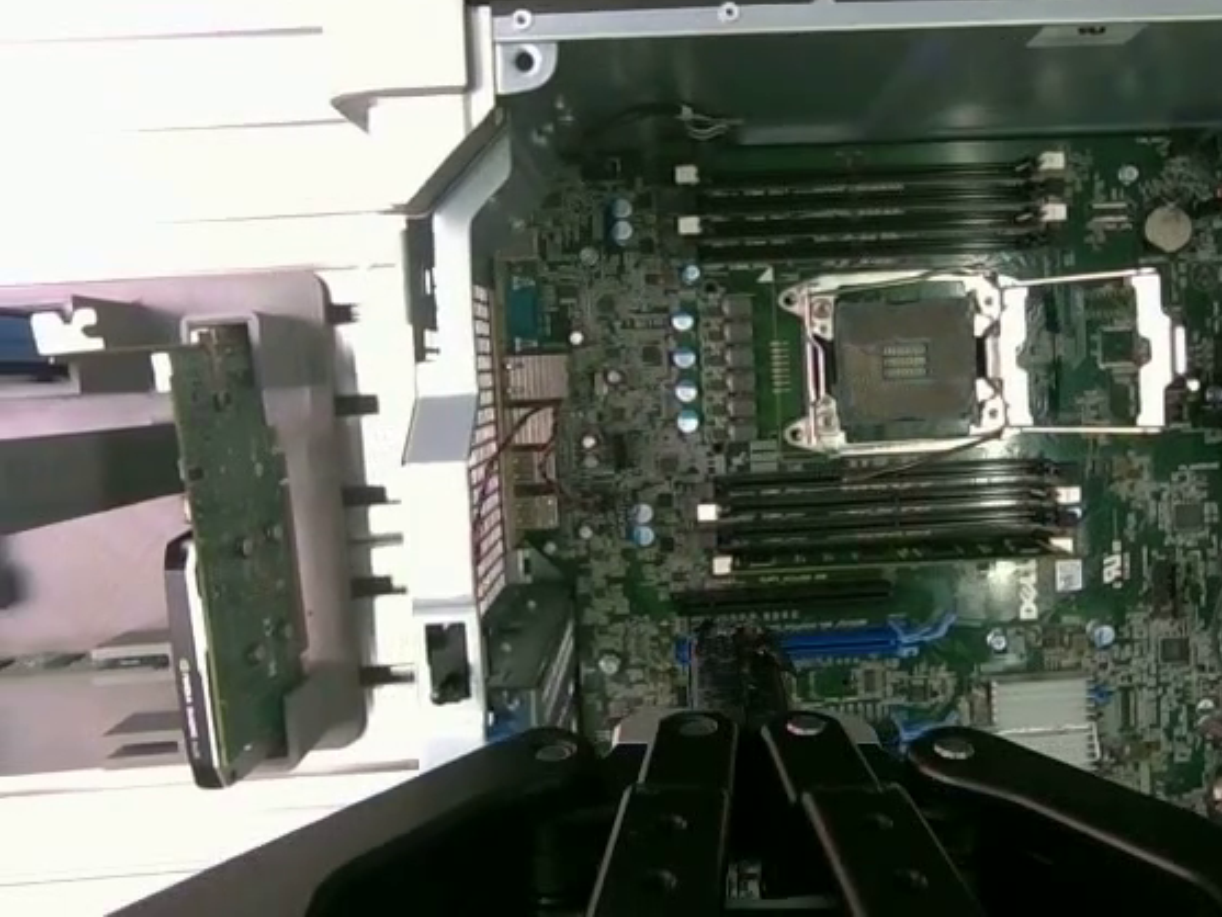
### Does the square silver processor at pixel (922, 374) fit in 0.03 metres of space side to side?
no

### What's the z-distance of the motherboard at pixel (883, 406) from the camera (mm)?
Around 360 millimetres.

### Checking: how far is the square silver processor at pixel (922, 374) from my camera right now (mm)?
Estimated at 359 millimetres.

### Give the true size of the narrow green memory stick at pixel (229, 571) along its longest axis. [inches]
It's about 6.4 inches long.

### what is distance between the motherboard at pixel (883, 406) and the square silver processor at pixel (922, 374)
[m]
Around 0.021 metres.

